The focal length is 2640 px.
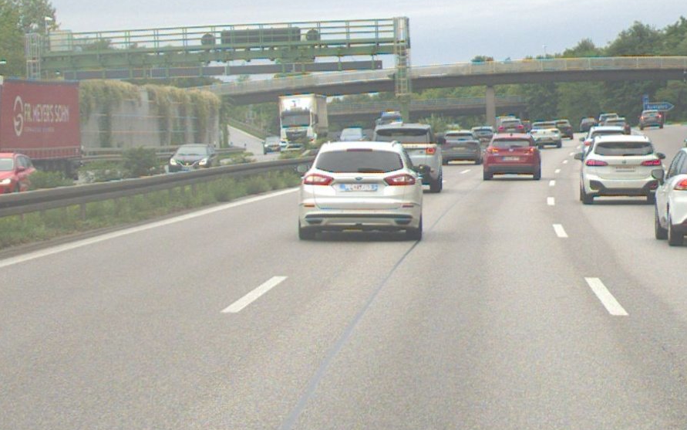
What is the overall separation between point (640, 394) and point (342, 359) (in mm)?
3210

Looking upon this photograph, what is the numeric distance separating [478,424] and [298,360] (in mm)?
4217

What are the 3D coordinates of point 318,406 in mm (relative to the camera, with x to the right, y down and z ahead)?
(-142, 1104, 15372)

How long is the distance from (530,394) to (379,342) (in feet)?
13.7

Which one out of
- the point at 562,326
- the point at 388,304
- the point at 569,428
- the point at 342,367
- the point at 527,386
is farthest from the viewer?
the point at 388,304

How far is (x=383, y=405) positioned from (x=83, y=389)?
207 centimetres

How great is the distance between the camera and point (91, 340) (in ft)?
66.2

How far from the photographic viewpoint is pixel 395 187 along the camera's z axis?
37.1m

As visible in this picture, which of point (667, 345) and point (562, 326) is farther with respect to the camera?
point (562, 326)

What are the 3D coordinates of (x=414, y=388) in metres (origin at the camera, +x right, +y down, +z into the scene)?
(0.43, 1.06, 16.24)

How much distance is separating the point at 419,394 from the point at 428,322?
630cm

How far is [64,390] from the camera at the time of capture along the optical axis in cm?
1629

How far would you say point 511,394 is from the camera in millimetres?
15951

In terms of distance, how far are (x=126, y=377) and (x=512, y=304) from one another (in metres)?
8.32

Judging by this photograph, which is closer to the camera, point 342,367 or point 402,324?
point 342,367

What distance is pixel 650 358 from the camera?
1864 centimetres

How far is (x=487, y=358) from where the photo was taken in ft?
61.0

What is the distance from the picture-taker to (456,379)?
1693 cm

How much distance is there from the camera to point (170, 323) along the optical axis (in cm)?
2205

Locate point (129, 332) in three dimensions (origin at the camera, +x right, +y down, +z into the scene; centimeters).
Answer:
(-169, 92, 2105)

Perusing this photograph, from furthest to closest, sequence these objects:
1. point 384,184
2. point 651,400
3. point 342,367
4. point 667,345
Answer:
point 384,184
point 667,345
point 342,367
point 651,400

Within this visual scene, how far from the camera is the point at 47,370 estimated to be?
1762cm

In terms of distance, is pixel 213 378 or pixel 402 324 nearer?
pixel 213 378
